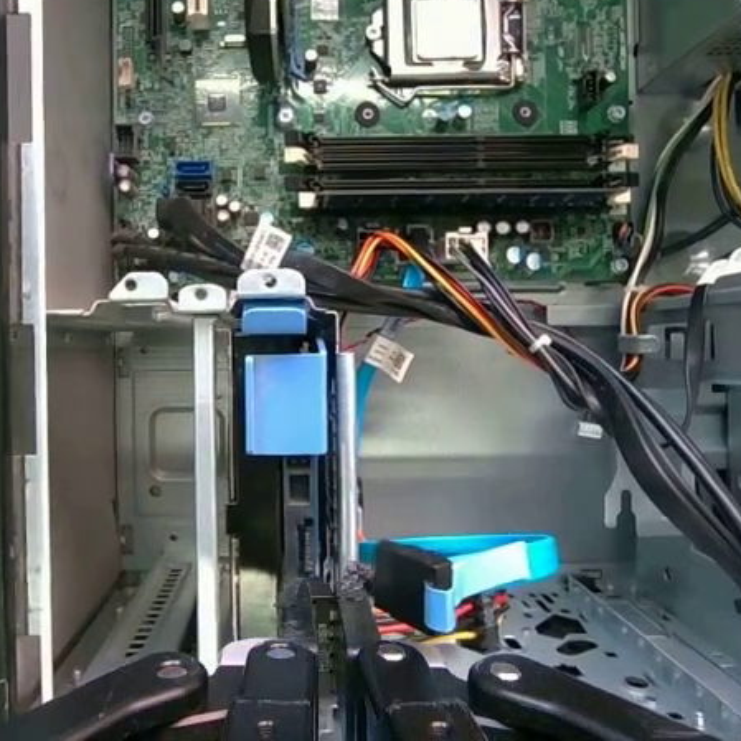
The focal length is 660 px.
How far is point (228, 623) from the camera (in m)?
0.176
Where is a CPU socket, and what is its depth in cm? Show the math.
Pixel: (439, 35)
Endpoints: (368, 39), (522, 34)
Span in pixels = √((522 - 368)² + (39 - 34)²) = 154 px
Real span ≈ 7.3 cm
Depth = focal length · real span / span in pixels = 660 · 7.3 / 154 = 31.3 cm
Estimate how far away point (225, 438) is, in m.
0.175
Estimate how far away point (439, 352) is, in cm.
32.6
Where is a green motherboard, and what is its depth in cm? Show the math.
Pixel: (193, 104)
Endpoints: (116, 117), (627, 117)
Span in pixels = 627 - 116 = 511 px
Real span ≈ 24.2 cm
Depth = focal length · real span / span in pixels = 660 · 24.2 / 511 = 31.3 cm
